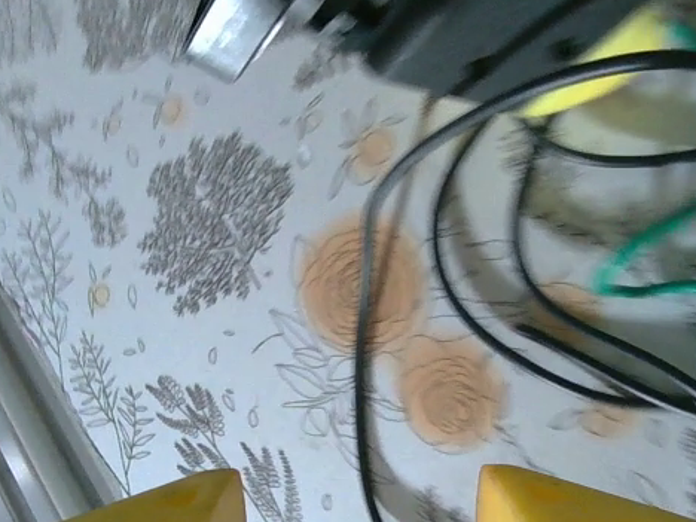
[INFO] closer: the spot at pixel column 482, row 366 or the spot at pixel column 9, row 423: The spot at pixel column 482, row 366
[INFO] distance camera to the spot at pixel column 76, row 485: 21 centimeters
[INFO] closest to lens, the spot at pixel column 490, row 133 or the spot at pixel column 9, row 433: The spot at pixel column 490, row 133
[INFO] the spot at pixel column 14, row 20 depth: 25 centimeters
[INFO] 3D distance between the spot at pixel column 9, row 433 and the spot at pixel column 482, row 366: 18 centimeters
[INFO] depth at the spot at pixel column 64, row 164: 23 centimeters
